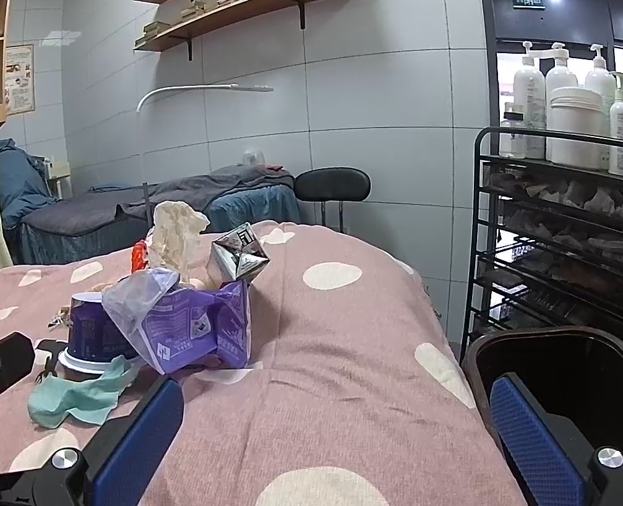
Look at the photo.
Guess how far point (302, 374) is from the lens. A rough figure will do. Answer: 27 cm.
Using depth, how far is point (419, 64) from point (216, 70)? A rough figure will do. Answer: 99 cm.
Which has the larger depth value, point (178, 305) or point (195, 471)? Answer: Point (178, 305).
